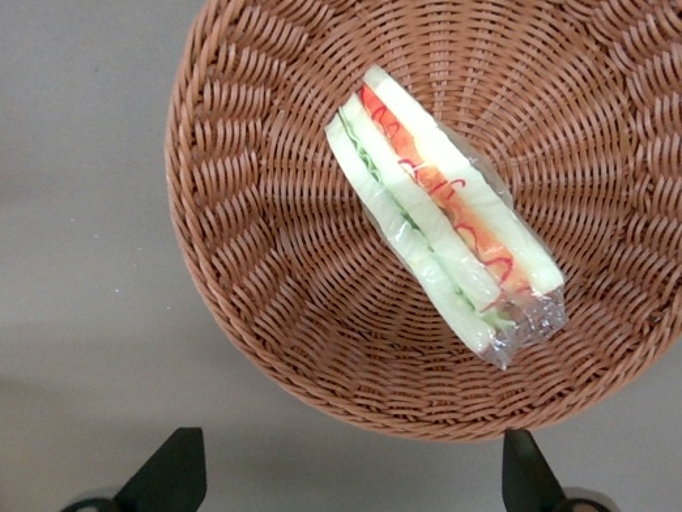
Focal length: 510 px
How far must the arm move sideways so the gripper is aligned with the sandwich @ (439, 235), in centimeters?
From here, 3.1 centimeters to the right.
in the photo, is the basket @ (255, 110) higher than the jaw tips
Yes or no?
Yes.
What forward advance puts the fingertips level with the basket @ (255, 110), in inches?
5.5 inches or so.
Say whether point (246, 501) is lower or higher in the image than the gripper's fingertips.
Point (246, 501) is lower in the image.
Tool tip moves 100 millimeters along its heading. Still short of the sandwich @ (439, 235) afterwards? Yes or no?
No.
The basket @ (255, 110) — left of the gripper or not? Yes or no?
Yes.
